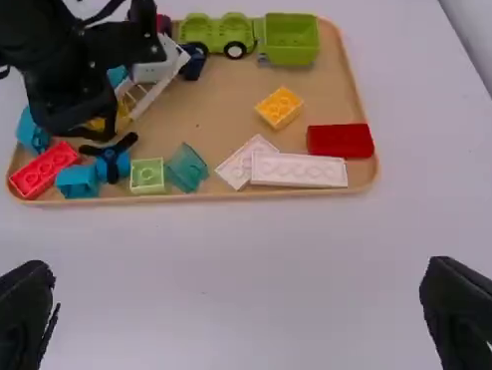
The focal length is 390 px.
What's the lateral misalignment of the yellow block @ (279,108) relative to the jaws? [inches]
right by 1.7in
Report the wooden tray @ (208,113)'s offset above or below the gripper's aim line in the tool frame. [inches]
down by 3.9in
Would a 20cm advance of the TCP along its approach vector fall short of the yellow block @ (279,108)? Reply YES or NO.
YES
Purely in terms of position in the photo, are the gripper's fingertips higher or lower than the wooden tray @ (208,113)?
lower
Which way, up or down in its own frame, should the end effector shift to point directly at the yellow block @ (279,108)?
down
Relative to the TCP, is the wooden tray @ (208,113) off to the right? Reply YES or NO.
NO
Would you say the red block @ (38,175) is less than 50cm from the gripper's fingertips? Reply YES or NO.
YES
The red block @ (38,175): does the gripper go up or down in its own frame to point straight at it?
down
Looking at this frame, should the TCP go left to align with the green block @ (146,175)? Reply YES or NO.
YES
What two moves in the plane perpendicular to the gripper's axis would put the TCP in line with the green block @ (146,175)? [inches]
left by 3.6in, then down by 5.0in
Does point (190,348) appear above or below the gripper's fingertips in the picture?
below
